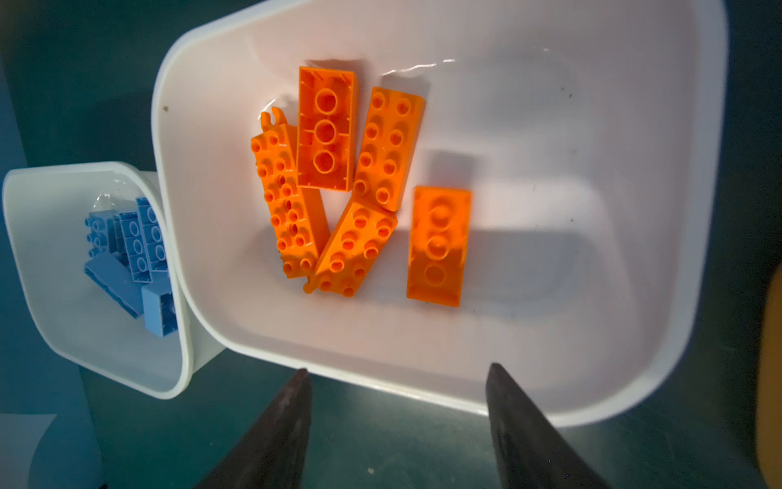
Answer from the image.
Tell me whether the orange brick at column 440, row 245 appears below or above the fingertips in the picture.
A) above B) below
A)
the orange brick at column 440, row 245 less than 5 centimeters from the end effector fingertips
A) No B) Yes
A)
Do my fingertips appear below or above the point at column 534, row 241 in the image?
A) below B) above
A)
